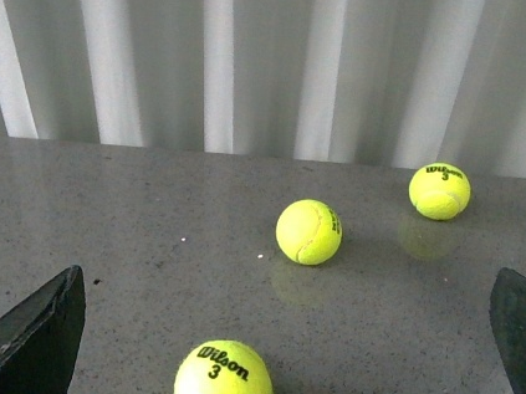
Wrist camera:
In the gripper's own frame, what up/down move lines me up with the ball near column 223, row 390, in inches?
It's 8.3 in down in the gripper's frame.

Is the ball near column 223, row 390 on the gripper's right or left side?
For the ball near column 223, row 390, it's left.

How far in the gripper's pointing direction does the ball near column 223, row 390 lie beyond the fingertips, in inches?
It's 5.4 in.

